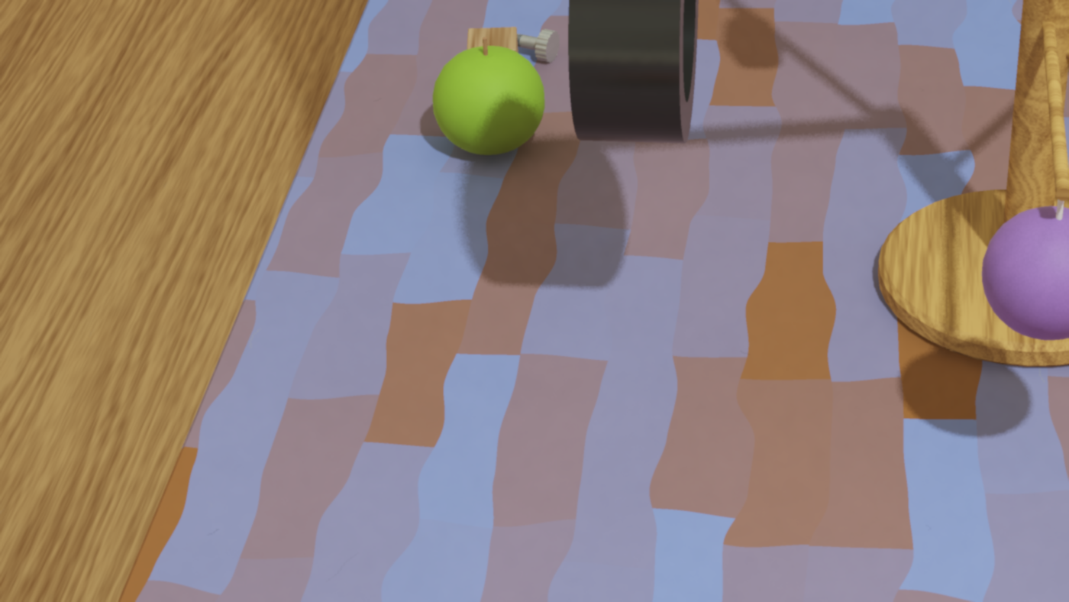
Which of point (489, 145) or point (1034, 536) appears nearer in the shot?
point (1034, 536)

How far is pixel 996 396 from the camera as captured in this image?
105.4cm

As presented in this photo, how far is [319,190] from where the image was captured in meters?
1.233

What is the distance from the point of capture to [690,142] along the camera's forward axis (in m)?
1.257

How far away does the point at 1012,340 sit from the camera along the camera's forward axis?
106.6 centimetres

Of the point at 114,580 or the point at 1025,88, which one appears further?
the point at 114,580

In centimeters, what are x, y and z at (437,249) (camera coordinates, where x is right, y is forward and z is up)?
(-5.1, 117.9, 2.7)

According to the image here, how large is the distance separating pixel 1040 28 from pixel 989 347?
153 millimetres

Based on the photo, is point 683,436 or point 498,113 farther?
point 498,113

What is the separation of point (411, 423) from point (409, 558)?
0.096m

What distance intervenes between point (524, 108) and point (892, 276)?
234mm

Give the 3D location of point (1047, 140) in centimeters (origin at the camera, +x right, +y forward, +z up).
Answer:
(24.5, 106.5, 7.7)

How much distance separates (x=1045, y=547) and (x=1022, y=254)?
0.134 m

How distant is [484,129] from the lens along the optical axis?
1222mm

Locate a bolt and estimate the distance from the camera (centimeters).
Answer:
(541, 44), 132.9 centimeters

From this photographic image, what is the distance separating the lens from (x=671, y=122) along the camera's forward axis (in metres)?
0.981

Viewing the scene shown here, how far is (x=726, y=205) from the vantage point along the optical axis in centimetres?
120.1

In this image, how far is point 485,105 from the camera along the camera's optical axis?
1217mm
